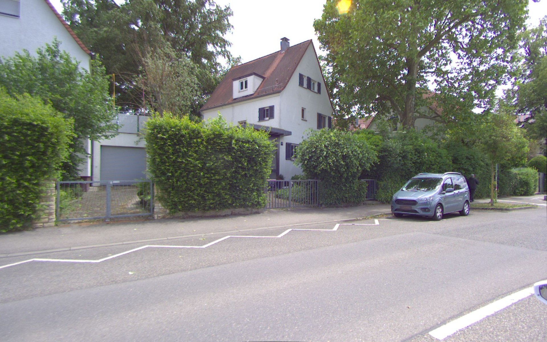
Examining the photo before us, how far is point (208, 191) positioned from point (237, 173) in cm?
120

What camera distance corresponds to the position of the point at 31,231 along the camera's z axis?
23.1 feet

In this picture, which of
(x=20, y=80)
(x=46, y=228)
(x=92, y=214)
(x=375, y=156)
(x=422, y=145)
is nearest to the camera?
(x=46, y=228)

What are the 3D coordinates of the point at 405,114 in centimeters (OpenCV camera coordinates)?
(1024, -437, 2204)

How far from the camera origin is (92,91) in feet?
32.9

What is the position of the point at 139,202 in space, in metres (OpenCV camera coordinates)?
(-5.34, 1.10, 11.01)

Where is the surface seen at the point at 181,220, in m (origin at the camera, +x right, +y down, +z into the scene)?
(-2.98, 1.45, 8.92)

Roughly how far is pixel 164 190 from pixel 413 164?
13.1 metres

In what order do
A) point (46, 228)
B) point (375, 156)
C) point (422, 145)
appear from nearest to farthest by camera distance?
point (46, 228) → point (375, 156) → point (422, 145)

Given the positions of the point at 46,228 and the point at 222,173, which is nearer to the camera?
the point at 46,228

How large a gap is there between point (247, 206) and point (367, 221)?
14.2 feet

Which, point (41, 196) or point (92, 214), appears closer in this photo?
point (41, 196)

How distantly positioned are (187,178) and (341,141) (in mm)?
6793

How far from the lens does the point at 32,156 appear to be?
23.3ft

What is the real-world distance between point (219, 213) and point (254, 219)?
4.49 feet

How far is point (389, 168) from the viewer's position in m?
14.8

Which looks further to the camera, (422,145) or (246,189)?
(422,145)

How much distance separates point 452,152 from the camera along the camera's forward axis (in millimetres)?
18359

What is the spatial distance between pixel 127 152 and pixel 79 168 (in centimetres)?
389

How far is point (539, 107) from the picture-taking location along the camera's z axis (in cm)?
3551

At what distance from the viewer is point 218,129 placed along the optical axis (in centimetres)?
958

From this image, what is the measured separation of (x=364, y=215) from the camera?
1112 centimetres

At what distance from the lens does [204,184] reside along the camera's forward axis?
951 centimetres
